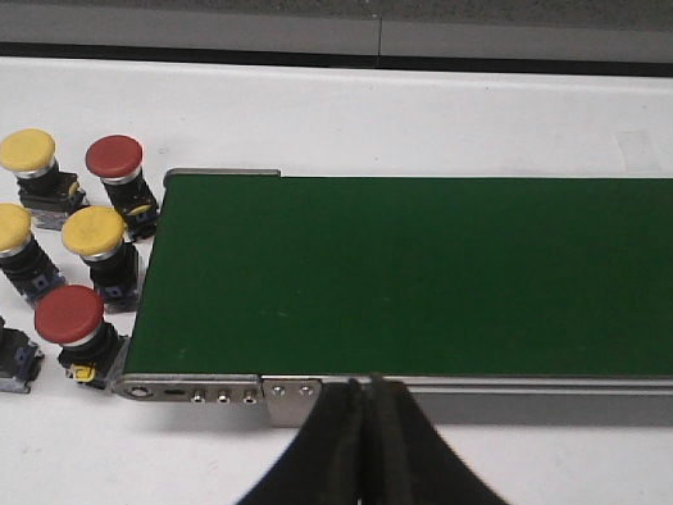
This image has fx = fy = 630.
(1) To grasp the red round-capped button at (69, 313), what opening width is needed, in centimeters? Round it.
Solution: 4
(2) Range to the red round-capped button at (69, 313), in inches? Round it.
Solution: 14
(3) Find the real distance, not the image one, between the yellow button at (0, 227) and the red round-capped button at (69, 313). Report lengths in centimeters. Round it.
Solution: 9
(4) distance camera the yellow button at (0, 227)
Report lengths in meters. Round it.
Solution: 0.40
